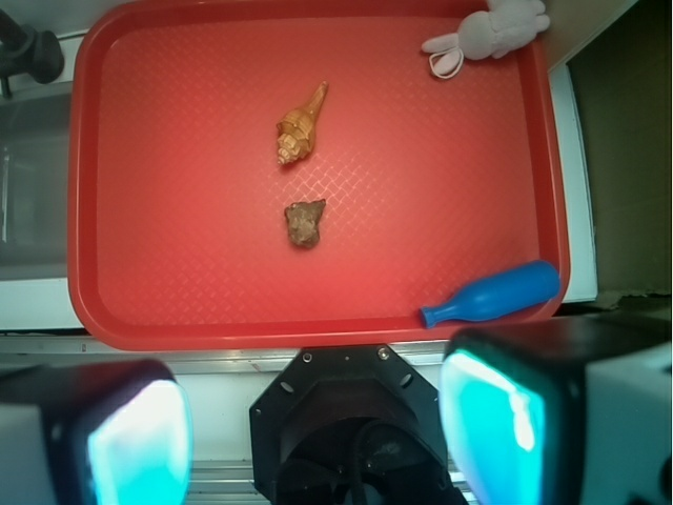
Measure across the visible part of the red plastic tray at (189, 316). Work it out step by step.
Physical span ≈ 40.4 cm
Edges: (69, 175), (559, 175)
Apparent span = 559 - 69 = 490 px
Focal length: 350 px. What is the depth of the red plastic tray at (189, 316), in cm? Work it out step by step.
Depth = focal length · physical span / apparent span = 350 · 40.4 / 490 = 28.9 cm
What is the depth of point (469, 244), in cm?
28.6
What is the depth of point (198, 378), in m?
0.279
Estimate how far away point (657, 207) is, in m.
0.236
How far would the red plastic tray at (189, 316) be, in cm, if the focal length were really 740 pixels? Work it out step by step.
Depth = focal length · physical span / apparent span = 740 · 40.4 / 490 = 61.0 cm
